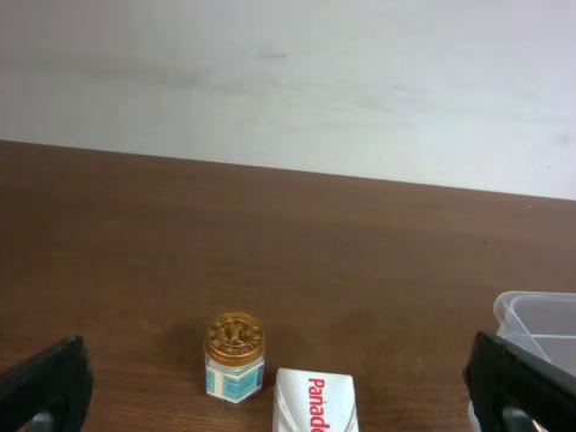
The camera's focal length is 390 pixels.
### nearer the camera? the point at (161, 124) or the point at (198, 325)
the point at (198, 325)

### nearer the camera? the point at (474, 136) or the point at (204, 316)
the point at (204, 316)

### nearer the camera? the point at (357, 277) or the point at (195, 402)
the point at (195, 402)

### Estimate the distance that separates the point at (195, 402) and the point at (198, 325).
approx. 7.1 centimeters

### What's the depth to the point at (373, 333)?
approx. 33.8 centimeters

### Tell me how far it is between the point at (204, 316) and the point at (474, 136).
approx. 48.8 centimeters

